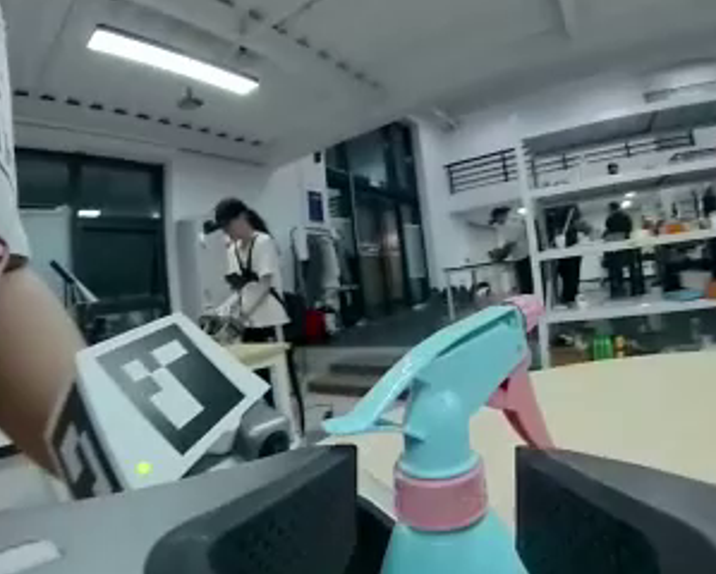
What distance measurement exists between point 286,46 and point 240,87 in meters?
0.461

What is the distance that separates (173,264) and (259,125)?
70.18 inches

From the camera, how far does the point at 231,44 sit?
2.420 m

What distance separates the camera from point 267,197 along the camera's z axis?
15.166 feet

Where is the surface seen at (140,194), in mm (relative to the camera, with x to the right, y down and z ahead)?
(-2408, -965, 3734)

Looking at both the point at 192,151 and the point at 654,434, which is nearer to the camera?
the point at 654,434

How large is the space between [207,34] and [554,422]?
9.988ft

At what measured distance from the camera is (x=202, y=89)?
3014mm

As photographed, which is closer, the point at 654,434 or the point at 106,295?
the point at 654,434

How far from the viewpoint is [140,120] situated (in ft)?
10.922

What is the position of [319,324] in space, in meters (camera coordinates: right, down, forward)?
(-0.490, 0.471, 4.647)

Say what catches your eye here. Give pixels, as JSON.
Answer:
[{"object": "collar", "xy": [439, 491]}]

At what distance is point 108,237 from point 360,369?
2.892 meters

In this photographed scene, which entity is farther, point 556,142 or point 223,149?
point 223,149

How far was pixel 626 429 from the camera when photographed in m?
0.370

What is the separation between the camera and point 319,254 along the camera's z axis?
4794mm

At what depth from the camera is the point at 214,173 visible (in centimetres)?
410.7

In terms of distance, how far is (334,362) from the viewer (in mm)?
3925
